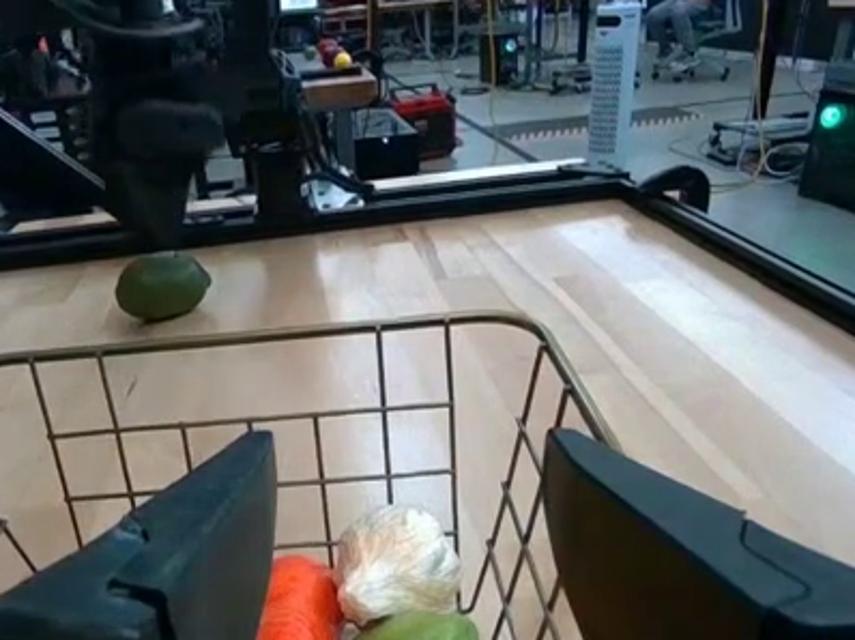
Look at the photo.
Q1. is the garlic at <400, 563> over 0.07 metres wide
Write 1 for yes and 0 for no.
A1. 0

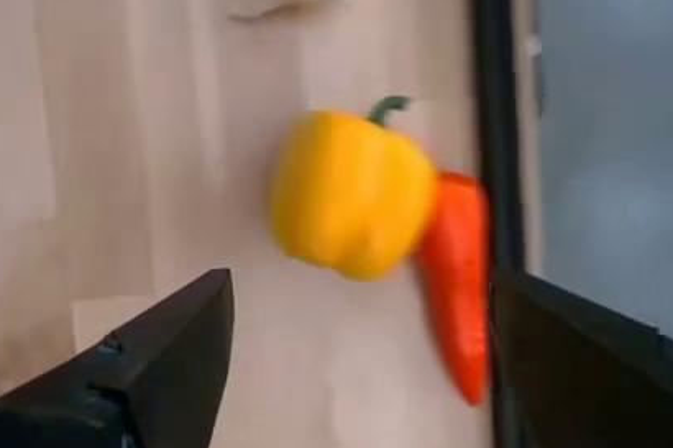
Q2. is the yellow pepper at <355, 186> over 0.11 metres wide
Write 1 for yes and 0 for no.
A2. 0

